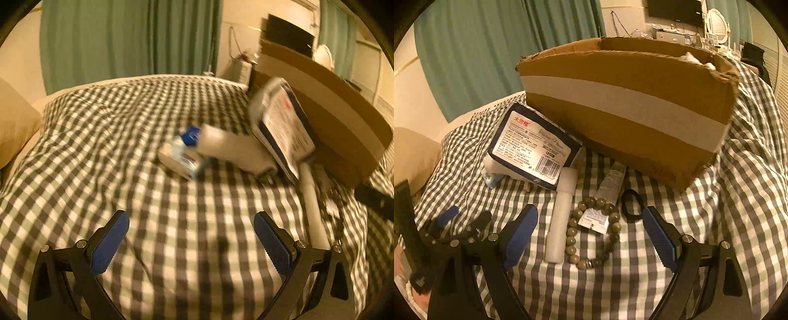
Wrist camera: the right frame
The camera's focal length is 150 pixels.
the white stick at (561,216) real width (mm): 21
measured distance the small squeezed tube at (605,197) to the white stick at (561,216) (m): 0.059
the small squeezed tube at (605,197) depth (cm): 18.5
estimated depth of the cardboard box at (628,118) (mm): 134
